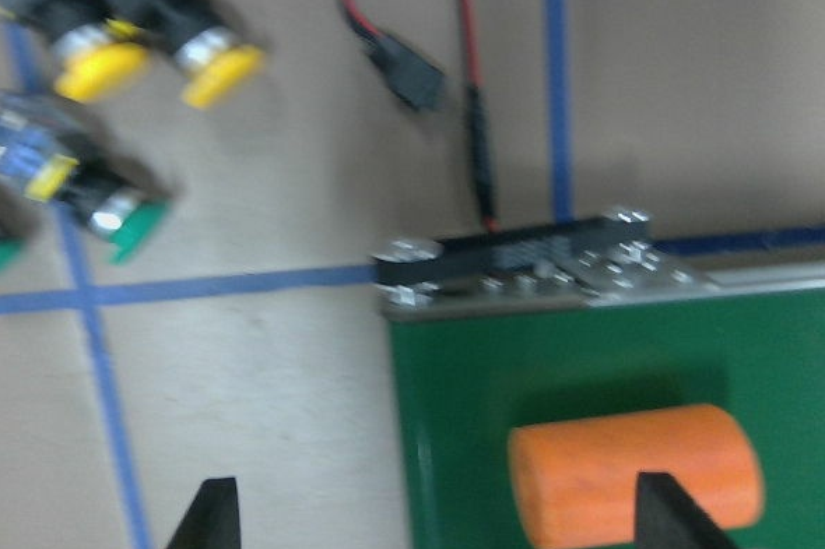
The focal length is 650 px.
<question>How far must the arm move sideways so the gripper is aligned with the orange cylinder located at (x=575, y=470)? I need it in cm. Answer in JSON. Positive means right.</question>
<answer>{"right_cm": 6.0}</answer>
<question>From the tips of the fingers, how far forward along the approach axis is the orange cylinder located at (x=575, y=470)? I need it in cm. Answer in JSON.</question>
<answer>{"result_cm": 8.0}</answer>
